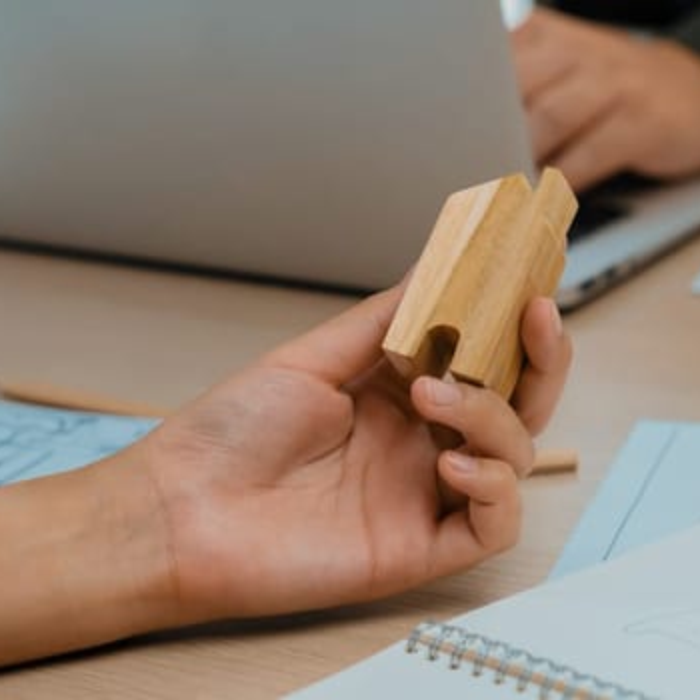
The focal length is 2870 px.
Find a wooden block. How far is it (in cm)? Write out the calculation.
Position in the image: (483, 281)
Endpoints: (413, 377), (551, 169)
Size in pixels = √((551 - 413)² + (377 - 169)²) = 250 px
Physical size ≈ 8.5 cm
Depth = focal length · physical size / size in pixels = 2870 · 8.5 / 250 = 97.6 cm
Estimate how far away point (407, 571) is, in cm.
100.5
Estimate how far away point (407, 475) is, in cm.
103.9
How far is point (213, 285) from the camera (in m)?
1.394
